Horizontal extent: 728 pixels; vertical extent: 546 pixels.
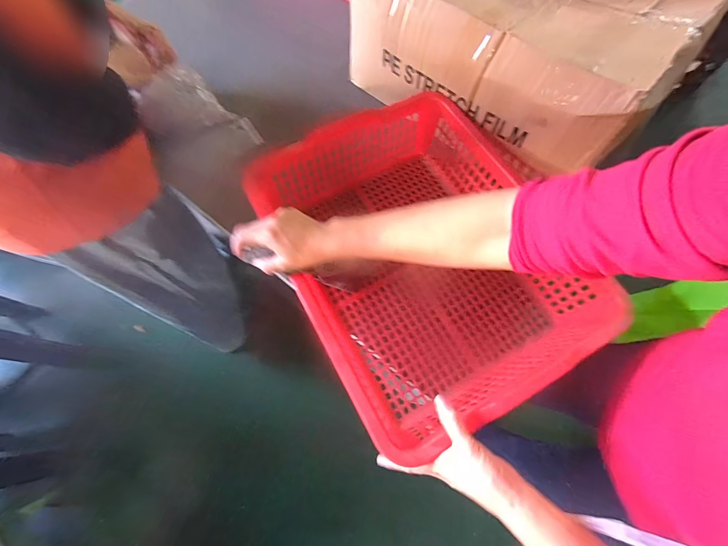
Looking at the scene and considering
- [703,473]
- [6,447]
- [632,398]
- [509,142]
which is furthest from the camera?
[6,447]

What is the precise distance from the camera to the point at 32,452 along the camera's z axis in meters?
1.066

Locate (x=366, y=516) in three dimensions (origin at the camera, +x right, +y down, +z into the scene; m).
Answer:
(0.010, 1.131, 1.504)

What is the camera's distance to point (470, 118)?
555mm

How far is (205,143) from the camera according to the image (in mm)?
665

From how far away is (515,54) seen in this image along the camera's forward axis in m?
0.456

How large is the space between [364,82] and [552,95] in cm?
39.3

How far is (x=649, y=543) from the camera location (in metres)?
0.292

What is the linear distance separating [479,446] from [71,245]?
0.673 meters

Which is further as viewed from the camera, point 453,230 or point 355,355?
point 355,355

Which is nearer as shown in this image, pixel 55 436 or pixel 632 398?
pixel 632 398

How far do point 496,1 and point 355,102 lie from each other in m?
0.310

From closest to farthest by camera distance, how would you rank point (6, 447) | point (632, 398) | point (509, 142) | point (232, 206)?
1. point (632, 398)
2. point (509, 142)
3. point (232, 206)
4. point (6, 447)

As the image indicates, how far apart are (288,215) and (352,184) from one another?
245mm

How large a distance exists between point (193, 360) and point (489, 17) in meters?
1.637

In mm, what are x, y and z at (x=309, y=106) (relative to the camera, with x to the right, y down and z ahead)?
(-118, -364, 706)

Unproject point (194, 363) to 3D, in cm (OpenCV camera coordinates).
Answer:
(-80.2, 43.0, 152.6)

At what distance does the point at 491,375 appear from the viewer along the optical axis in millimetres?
469

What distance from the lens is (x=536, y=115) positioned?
480mm

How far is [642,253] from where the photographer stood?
0.215 metres

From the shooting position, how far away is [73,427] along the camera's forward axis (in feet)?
3.881

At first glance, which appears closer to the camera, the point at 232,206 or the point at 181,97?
the point at 181,97

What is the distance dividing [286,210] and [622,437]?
50.3 cm
